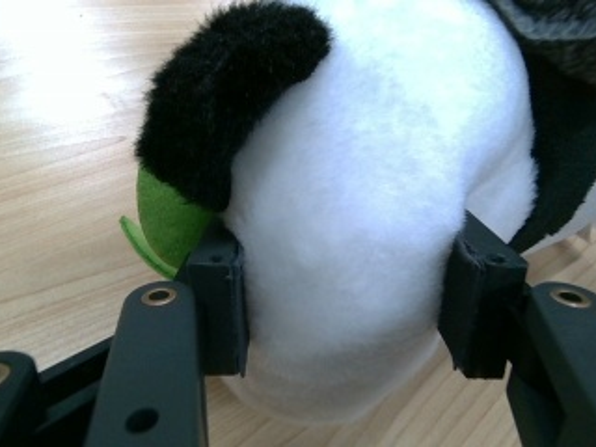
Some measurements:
In this photo, of pixel <546, 192> and pixel <118, 338>, the more distant one is pixel <546, 192>.
The distance from the camera to pixel <395, 118> is 7.8 cm.
Pixel <58, 267> and pixel <380, 161> differ in depth, and the closer of them is pixel <380, 161>.
The camera's distance to pixel <272, 270> comes out to 8.4 cm.
Relative to the camera, pixel <328, 311> sits at a depth of 8.3 cm.
As the crow flies, pixel <395, 118> to pixel <380, 161> is 0.9 cm.
